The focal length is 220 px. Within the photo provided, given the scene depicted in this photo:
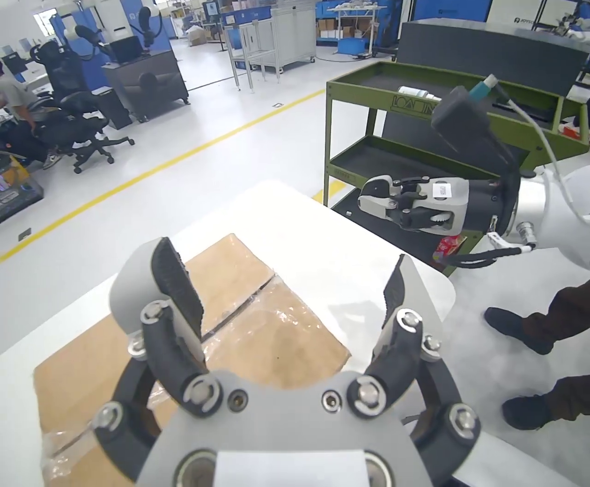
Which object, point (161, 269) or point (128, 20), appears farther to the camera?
point (128, 20)

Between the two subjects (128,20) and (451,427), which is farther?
(128,20)

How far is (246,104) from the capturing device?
2.96 meters

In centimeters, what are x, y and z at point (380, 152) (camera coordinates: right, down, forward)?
(46.0, -46.3, 107.6)

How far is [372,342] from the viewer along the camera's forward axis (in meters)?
0.38

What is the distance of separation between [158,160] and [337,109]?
6.909 ft

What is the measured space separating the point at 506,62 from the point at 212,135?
96.98 inches

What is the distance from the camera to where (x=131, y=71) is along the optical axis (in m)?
2.61

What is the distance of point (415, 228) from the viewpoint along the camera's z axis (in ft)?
0.84

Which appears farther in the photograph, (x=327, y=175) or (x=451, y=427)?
(x=327, y=175)

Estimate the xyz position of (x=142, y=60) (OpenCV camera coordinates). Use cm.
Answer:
(-185.6, -236.5, 261.4)

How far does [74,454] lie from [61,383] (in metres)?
0.09

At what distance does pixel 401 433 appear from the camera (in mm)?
56

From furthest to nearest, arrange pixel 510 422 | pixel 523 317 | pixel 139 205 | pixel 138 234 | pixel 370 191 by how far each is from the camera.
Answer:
1. pixel 139 205
2. pixel 138 234
3. pixel 523 317
4. pixel 510 422
5. pixel 370 191

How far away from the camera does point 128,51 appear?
8.467 feet

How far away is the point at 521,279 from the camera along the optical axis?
1024 mm

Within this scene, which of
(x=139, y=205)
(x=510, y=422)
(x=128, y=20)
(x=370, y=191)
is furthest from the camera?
(x=128, y=20)

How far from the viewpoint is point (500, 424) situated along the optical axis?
2.359 ft

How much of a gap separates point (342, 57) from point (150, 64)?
137.15 inches

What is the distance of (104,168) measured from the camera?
7.239ft

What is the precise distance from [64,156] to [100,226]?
6.124 feet

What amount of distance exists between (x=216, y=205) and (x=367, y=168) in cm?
111.5

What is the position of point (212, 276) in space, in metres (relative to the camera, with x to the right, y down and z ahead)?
(-0.104, 0.042, 0.305)
